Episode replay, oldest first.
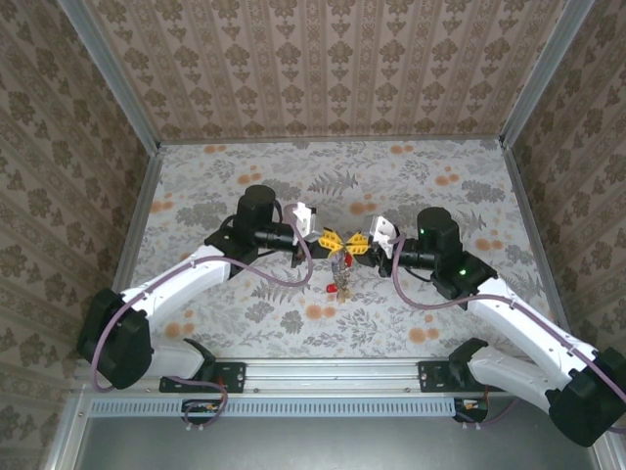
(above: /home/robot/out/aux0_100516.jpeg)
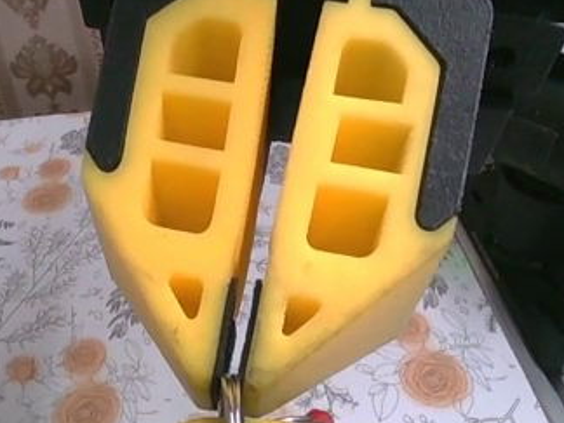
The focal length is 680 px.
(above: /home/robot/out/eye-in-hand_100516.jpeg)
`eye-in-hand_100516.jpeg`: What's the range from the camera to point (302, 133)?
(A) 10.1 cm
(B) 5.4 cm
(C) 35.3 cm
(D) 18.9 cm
A
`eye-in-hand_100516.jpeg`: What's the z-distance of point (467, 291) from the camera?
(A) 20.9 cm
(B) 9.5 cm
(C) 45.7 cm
C
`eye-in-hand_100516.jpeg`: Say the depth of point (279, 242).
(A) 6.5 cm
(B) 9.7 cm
B
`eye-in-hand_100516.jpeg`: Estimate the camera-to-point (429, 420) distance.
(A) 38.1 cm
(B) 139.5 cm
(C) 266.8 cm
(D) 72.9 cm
A
